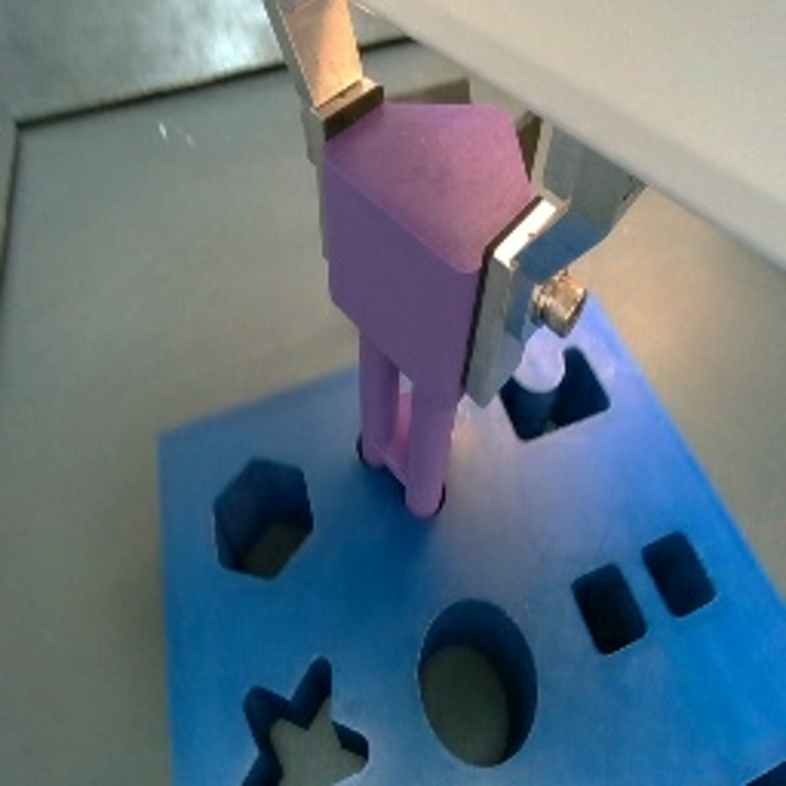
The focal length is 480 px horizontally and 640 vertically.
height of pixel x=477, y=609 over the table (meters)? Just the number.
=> 0.04
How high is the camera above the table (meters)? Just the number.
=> 0.24
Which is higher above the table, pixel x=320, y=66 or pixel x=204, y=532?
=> pixel x=320, y=66
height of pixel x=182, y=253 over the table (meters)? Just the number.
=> 0.00
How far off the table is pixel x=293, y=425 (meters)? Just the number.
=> 0.05
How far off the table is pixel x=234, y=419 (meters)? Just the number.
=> 0.05
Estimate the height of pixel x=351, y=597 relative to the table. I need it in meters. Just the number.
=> 0.05
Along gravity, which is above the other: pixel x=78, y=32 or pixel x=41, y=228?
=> pixel x=78, y=32
